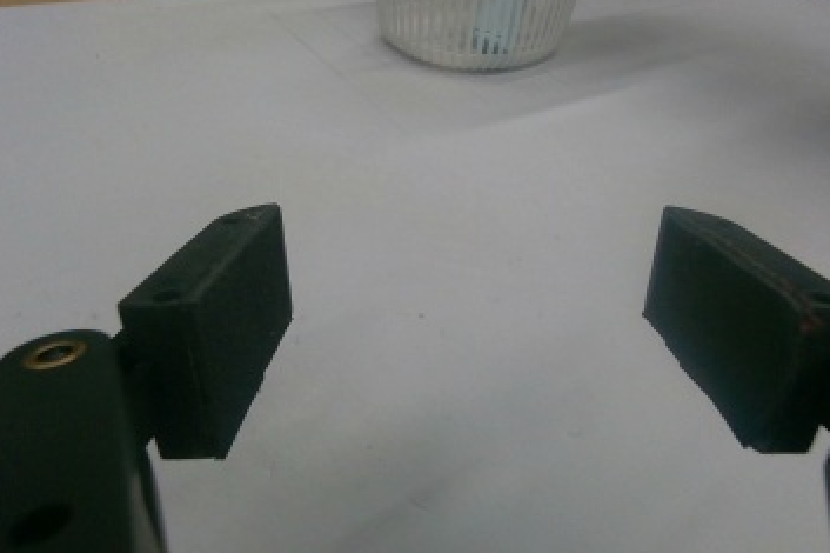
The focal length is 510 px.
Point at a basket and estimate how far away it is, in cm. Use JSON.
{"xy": [476, 27], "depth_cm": 28.5}
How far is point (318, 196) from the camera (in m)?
0.21
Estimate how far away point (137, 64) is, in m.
0.28
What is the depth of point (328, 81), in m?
0.28
